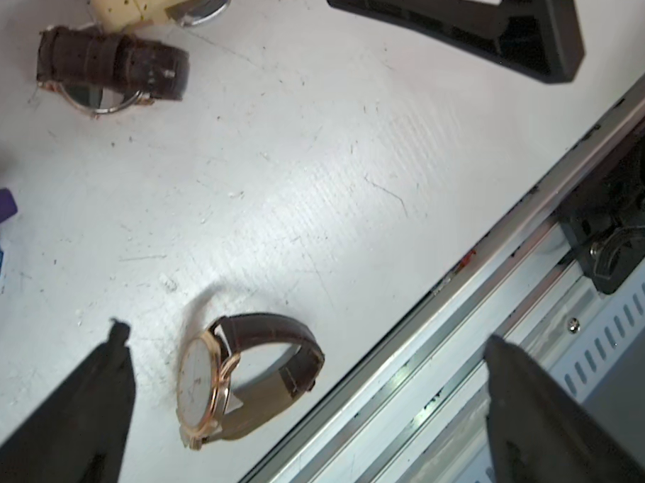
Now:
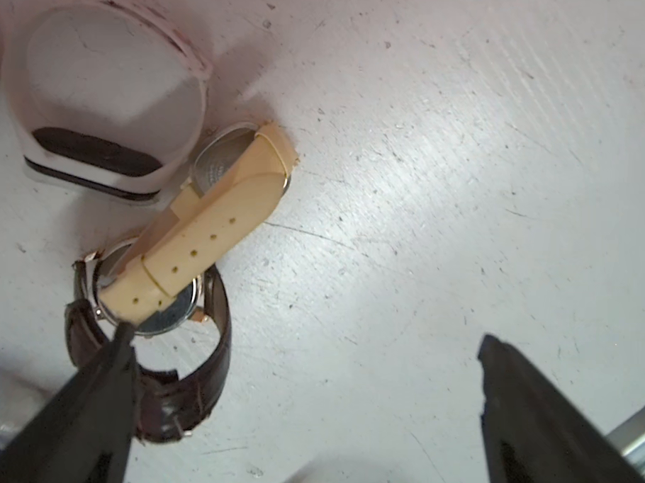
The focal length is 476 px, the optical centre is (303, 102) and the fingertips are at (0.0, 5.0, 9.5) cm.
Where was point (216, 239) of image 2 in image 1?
out of view
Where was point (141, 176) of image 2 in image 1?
out of view
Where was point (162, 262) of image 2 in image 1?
out of view
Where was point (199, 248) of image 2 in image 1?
out of view
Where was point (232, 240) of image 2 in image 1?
out of view
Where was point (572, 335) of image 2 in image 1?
[424, 171]
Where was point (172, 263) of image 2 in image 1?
out of view
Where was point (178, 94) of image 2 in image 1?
out of view
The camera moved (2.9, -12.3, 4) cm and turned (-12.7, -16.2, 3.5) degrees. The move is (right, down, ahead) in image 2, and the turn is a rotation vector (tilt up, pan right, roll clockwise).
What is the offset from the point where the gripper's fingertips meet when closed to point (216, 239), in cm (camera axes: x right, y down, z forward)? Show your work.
In image 1: out of view, so can't triangulate
Estimated depth: about 13.5 cm
Right of the camera: about -2.5 cm
Down from the camera: about 3.7 cm
From the fingertips = (right, down, depth) - fingertips = (-2.5, 3.7, 13.5) - (0.0, 5.0, 9.5) = (-2.5, -1.3, 4.0) cm
Between the fingers? no
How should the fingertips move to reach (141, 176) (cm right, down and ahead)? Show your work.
In image 1: out of view, so can't triangulate
Estimated depth: about 16.8 cm
Right of the camera = (x - centre x) * depth / focal length = (141 - 303) * 16.8 / 476 = -5.7 cm
Down from the camera = (y - centre y) * depth / focal length = (176 - 102) * 16.8 / 476 = 2.6 cm
From the fingertips = (right, down, depth) - fingertips = (-5.7, 2.6, 16.8) - (0.0, 5.0, 9.5) = (-5.7, -2.4, 7.3) cm
Between the fingers? no
